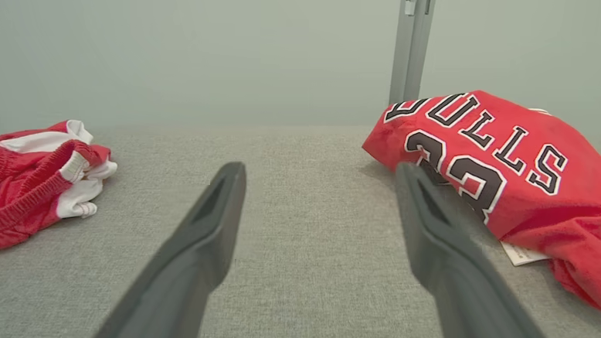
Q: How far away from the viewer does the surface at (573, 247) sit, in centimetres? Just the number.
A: 23.9
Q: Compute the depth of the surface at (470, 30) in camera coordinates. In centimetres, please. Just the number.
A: 74.8
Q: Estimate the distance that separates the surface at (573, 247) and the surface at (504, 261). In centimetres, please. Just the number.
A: 5.1
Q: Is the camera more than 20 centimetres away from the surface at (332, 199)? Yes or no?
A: yes
